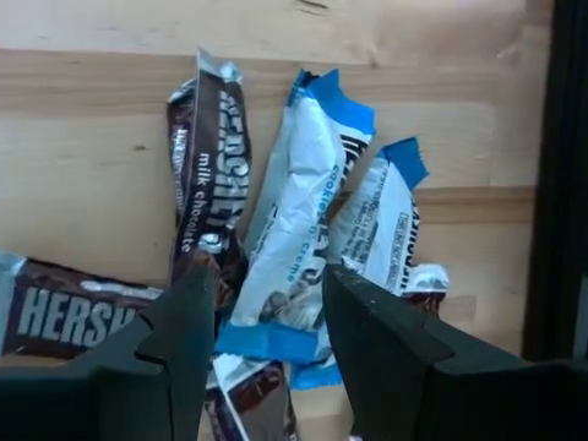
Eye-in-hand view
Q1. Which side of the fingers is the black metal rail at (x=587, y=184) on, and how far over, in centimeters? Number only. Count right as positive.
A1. 11.3

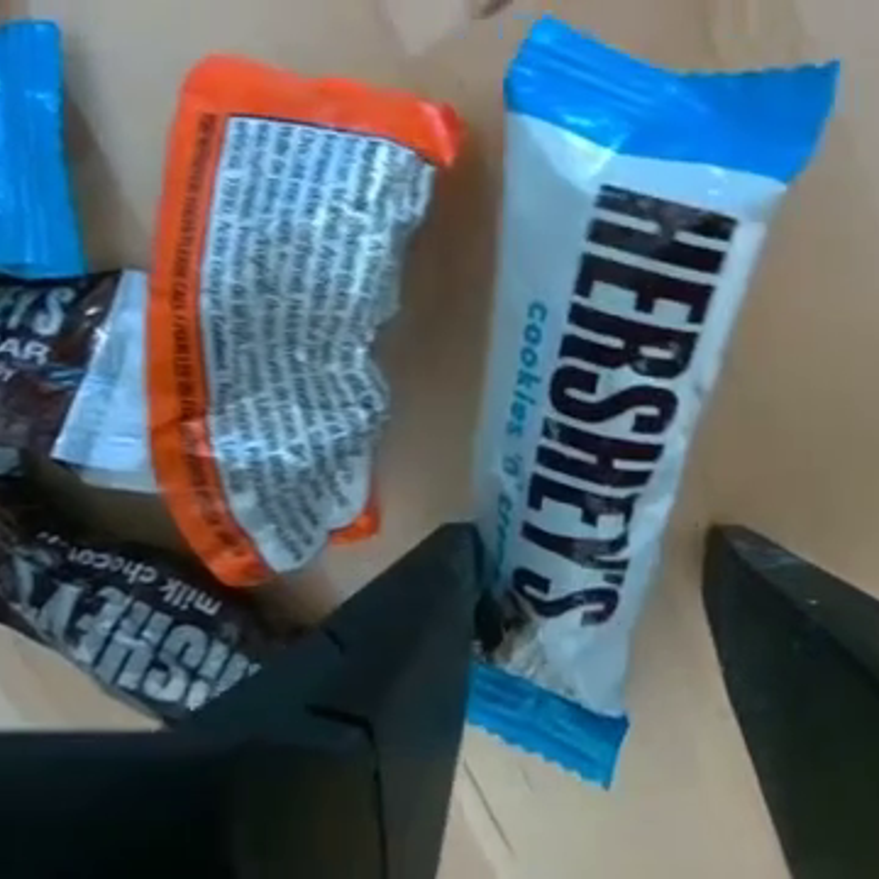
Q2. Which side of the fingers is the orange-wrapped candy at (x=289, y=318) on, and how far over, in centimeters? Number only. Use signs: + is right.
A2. -3.8

